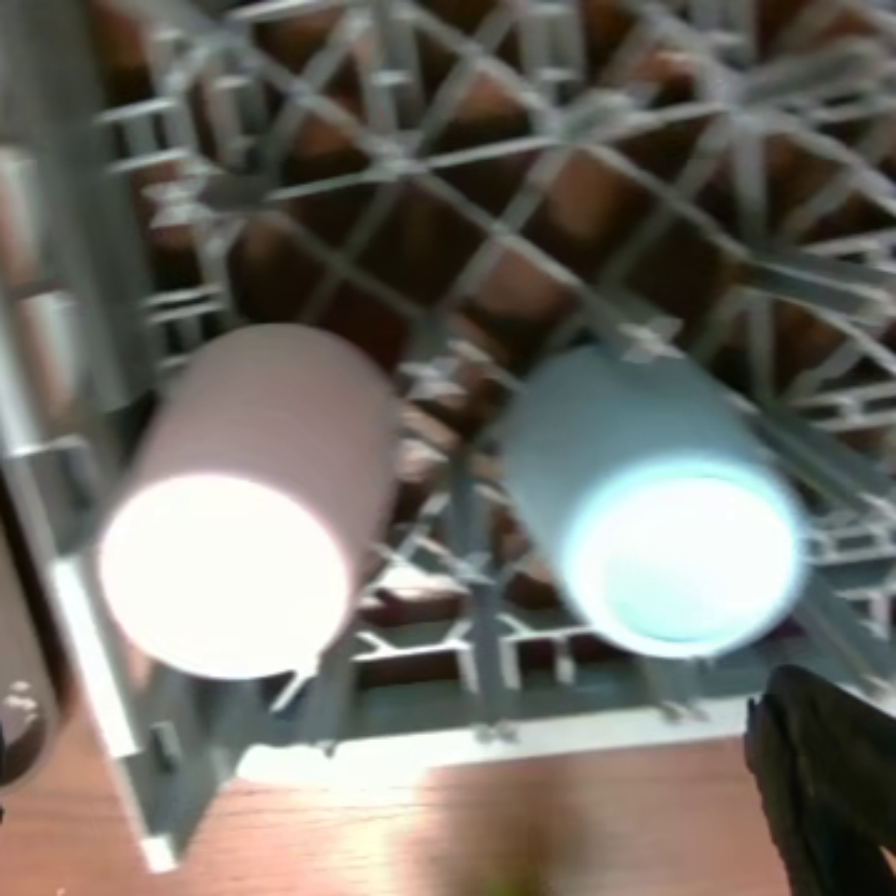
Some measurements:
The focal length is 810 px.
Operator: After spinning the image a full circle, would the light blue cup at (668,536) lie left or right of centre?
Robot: right
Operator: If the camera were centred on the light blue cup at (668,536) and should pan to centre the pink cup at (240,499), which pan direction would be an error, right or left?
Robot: right
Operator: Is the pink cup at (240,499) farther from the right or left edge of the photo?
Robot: right
